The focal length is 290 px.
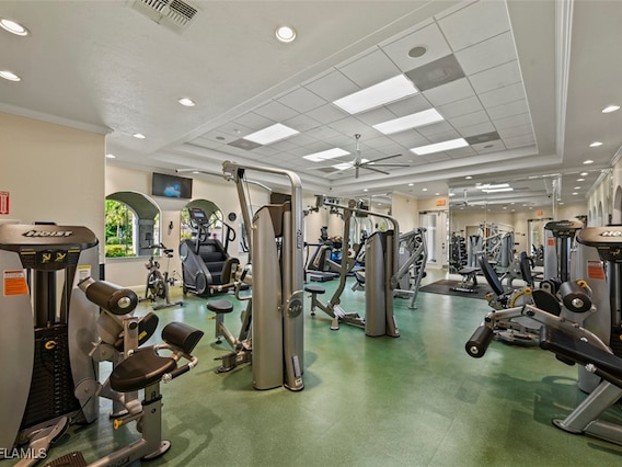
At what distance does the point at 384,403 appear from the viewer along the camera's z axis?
7.59 feet

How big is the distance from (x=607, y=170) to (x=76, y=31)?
384 inches

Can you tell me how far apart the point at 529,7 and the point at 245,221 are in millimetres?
2927

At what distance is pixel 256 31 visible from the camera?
2.55m

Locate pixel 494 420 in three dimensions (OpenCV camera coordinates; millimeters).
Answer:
(1349, 1370, 2077)

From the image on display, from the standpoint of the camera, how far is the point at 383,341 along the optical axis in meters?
3.71

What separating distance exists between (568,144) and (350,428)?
19.9 ft

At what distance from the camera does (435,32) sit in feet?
9.34

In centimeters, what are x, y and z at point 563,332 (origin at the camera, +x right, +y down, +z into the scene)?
(194, 76, 215)

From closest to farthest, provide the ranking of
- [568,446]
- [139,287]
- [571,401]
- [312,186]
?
1. [568,446]
2. [571,401]
3. [139,287]
4. [312,186]

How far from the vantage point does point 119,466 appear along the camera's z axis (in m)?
1.67

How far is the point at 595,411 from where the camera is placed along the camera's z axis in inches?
73.5

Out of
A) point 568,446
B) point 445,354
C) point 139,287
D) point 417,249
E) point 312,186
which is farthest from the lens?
point 312,186

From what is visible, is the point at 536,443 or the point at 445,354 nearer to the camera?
the point at 536,443

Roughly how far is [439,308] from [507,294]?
133 cm

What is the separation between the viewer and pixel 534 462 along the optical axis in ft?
5.51

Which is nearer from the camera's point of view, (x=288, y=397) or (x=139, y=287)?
(x=288, y=397)

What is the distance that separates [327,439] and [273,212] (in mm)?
1761

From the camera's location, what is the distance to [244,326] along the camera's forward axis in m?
3.25

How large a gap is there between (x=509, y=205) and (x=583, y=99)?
28.2 ft

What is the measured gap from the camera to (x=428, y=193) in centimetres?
1122

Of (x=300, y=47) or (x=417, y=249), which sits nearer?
(x=300, y=47)

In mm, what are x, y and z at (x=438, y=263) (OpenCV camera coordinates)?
(5517, 1297, 12290)
